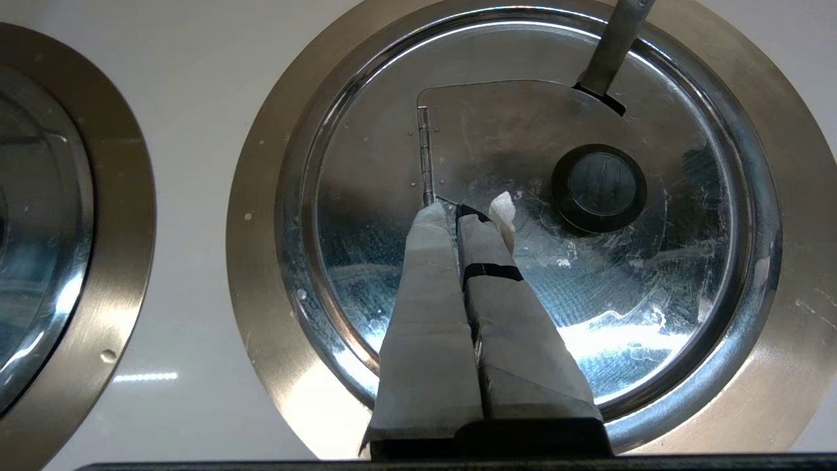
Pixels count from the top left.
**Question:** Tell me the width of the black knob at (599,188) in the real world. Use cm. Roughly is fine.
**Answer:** Roughly 4 centimetres

